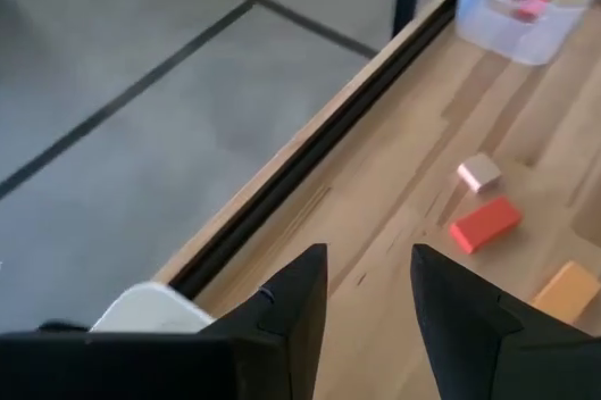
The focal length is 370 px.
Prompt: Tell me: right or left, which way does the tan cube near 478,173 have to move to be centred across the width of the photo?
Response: left

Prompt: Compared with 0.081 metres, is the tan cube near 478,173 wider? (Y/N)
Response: N

